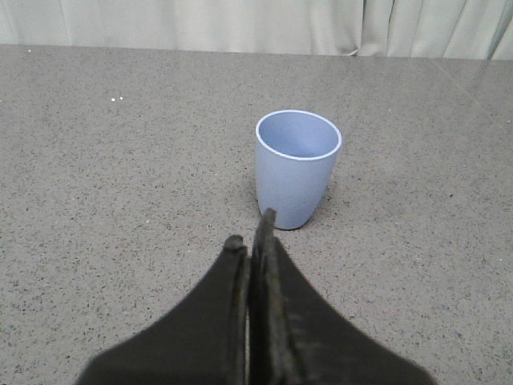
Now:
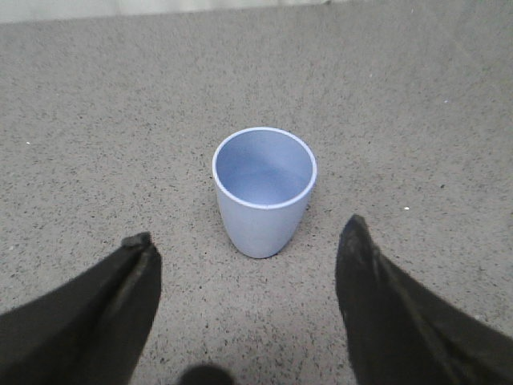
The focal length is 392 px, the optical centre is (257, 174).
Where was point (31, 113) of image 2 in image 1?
[99, 109]
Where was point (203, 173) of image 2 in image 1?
[239, 164]
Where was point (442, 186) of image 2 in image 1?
[451, 195]
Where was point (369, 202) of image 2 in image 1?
[384, 200]
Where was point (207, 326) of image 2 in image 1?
hidden
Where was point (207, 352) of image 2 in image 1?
hidden
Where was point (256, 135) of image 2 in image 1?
[293, 116]
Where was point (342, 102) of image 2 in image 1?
[363, 126]
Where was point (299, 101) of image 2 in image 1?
hidden
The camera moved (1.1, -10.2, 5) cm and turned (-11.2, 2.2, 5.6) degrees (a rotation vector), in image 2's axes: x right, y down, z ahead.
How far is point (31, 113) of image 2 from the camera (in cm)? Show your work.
Match in image 1: (99, 109)
Lens distortion: small
Corrected for the turn = (99, 109) rotated by (11.2, -2.2, -5.6) degrees = (63, 43)
Parallax in y = 43 - 113 = -70 px
Pixels from centre = 43 - 174 = -131 px
Depth = (focal length * move down - pixels from centre * move ahead) / parallax = (392 * (-10.2) - (-131) * 5) / (-70) = (-3998.4 - (-655)) / (-70) = -3343.4 / (-70) = 47.8 cm
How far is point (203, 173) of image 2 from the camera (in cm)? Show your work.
Match in image 1: (239, 164)
Lens distortion: small
Corrected for the turn = (239, 164) rotated by (11.2, -2.2, -5.6) degrees = (219, 89)
Parallax in y = 89 - 173 = -84 px
Pixels from centre = 89 - 174 = -85 px
Depth = (focal length * move down - pixels from centre * move ahead) / parallax = (392 * (-10.2) - (-85) * 5) / (-84) = (-3998.4 - (-425)) / (-84) = -3573.4 / (-84) = 42.5 cm
